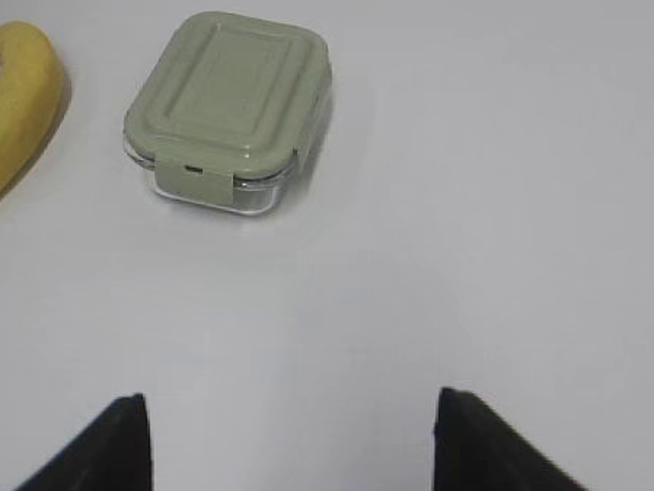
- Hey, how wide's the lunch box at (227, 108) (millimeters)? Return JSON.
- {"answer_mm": 111}
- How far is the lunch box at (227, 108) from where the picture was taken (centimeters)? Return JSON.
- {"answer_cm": 42.5}
